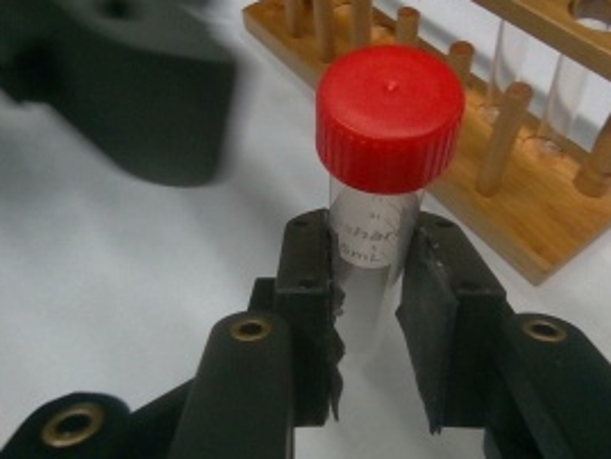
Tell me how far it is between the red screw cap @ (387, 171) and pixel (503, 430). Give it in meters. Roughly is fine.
0.05

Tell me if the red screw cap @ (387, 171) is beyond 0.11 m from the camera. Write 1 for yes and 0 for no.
0

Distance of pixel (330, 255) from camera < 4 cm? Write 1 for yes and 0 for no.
0

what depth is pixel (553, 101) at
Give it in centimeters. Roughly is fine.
21

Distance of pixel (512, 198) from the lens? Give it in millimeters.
216

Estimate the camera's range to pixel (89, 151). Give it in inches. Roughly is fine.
11

